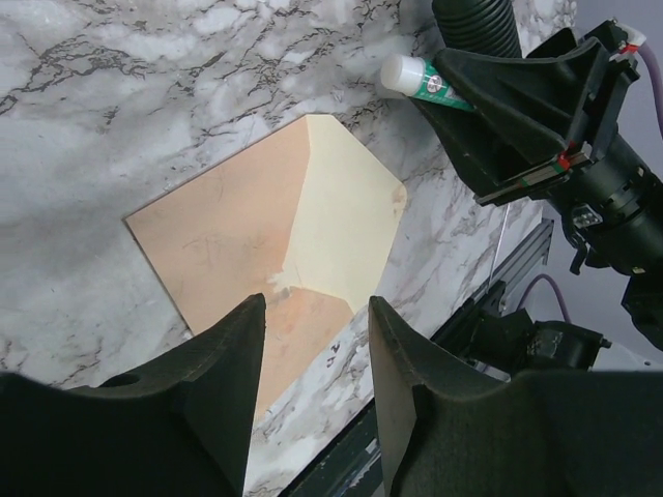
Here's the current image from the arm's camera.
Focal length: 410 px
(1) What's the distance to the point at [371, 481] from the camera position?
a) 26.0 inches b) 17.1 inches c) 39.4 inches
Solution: b) 17.1 inches
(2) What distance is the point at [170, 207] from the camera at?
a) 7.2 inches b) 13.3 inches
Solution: a) 7.2 inches
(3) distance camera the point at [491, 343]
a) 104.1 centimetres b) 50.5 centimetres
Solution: b) 50.5 centimetres
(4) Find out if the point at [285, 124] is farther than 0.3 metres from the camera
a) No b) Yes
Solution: a) No
